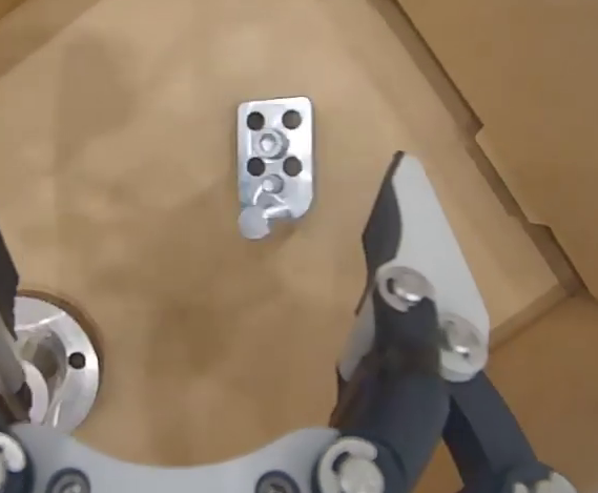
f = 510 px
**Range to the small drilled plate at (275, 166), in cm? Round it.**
19

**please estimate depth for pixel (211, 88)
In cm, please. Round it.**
19

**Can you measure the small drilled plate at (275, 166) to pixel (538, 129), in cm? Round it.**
9

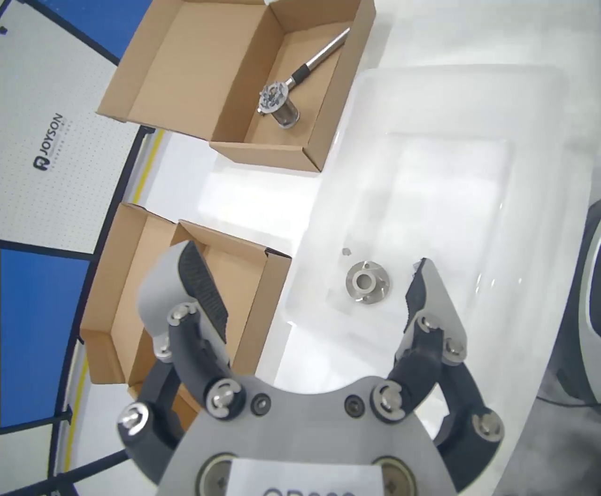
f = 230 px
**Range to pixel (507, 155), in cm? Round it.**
25

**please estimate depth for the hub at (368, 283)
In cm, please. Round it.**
29

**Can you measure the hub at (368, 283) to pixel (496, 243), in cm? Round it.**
15

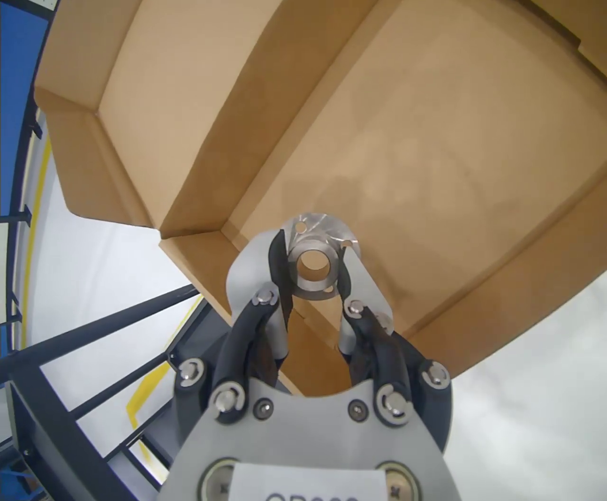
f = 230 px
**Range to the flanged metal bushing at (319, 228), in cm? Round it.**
14

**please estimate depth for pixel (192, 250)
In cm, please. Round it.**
20

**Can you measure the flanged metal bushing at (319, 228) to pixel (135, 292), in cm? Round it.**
101

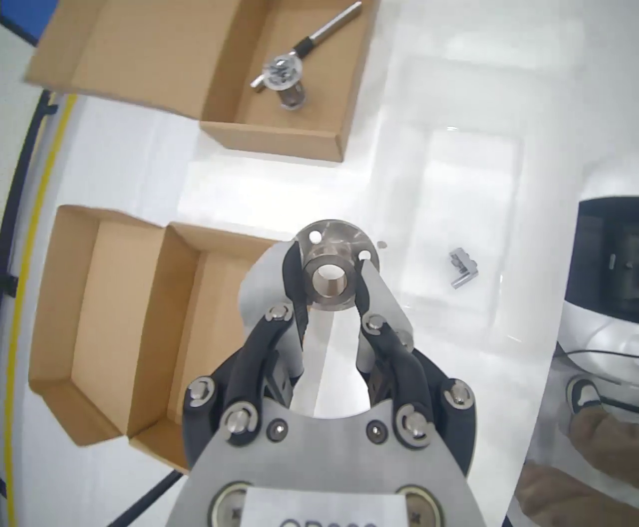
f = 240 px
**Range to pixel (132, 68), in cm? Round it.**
33

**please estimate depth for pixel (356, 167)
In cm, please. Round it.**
36

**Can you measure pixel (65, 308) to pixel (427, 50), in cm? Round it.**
73

